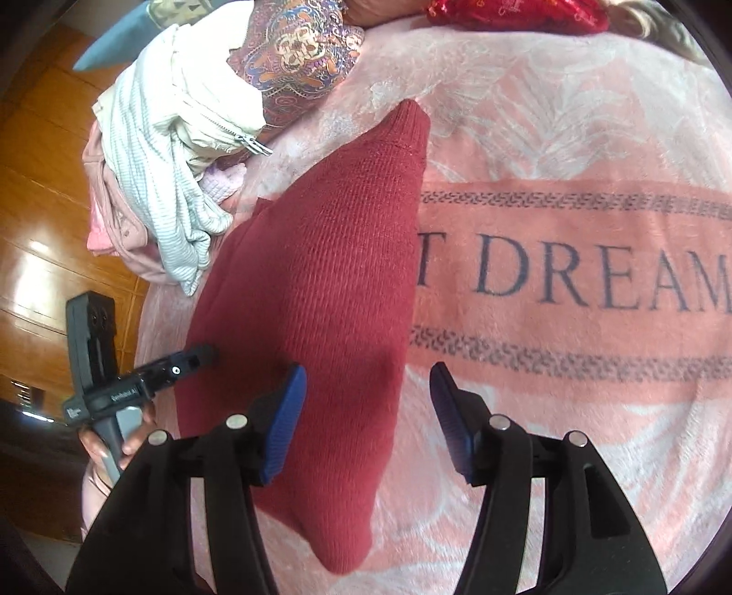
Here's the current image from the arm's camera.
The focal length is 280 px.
Q1. Compare the depth of the surface at (460, 302) and the surface at (343, 87). Which is farther?
A1. It's the surface at (343, 87).

Q2. Compare the depth of the surface at (479, 141) and the surface at (381, 162). Which is farther?
A2. It's the surface at (479, 141).

Q3. Find the depth of the surface at (397, 523).
A3. Somewhere near 0.144 meters.

